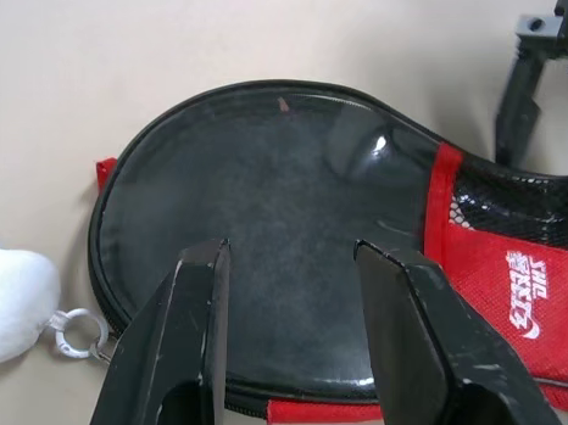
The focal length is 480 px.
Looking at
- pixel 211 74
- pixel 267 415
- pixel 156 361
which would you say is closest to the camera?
pixel 156 361

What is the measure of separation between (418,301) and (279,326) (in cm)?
11.7

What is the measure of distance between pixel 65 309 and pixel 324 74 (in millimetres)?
194

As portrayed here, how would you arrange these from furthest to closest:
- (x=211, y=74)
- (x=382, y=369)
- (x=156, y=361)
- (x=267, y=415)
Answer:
1. (x=211, y=74)
2. (x=267, y=415)
3. (x=382, y=369)
4. (x=156, y=361)

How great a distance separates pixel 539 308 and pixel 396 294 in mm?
135

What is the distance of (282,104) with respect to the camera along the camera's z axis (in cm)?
25.1

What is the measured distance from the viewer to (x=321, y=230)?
19.9cm

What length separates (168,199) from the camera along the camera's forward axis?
0.675 feet

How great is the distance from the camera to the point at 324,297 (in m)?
0.185

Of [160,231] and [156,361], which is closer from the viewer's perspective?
[156,361]

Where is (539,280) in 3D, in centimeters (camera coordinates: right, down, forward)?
(10.0, 2.7, 19.3)

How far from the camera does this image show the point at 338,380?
181 millimetres

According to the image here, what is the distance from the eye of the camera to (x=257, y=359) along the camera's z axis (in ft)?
0.605

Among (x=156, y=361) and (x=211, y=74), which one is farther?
(x=211, y=74)

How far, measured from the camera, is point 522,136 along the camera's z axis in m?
0.236

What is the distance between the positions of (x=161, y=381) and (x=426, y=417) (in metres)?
0.037

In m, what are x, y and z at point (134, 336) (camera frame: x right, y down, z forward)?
(-0.021, 0.018, 0.066)

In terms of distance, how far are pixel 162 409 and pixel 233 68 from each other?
0.873 feet

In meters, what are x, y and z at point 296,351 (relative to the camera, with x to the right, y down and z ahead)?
(0.005, 0.054, 0.186)

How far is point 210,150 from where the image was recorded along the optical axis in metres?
0.221

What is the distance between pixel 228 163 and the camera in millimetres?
217

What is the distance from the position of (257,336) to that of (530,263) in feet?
0.371
